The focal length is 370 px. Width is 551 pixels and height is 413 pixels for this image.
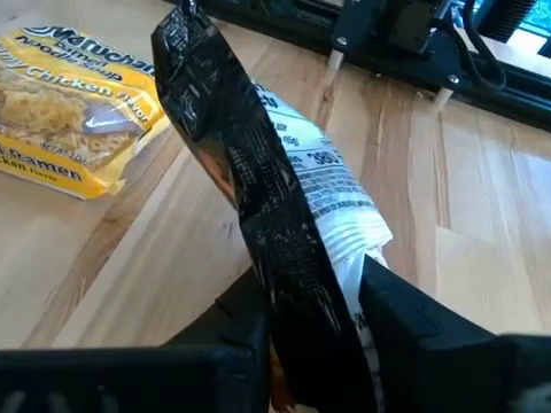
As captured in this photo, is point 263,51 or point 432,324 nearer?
point 432,324

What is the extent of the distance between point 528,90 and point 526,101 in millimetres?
28

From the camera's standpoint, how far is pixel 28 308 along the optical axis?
0.168 metres

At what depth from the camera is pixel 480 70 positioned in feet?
1.222

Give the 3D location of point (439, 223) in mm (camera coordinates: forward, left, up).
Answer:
(255, -113, -11)

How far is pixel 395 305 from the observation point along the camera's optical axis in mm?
73

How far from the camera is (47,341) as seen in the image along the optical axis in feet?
0.529

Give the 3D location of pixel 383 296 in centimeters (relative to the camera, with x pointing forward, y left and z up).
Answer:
(7.8, -2.3, -1.9)

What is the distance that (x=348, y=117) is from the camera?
1.018 ft

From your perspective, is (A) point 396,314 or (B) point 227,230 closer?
(A) point 396,314

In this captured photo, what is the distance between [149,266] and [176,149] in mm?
88

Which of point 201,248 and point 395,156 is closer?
point 201,248

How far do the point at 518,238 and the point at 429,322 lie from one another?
24.4 centimetres

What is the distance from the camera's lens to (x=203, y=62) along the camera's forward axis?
3.61 inches

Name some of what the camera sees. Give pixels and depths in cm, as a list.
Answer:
- silver-and-dark flat plastic ramen packet [258,207]: 8.5 cm

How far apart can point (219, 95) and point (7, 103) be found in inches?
6.53

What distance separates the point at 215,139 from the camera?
0.091 m

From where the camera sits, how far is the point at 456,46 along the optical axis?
1.208 feet
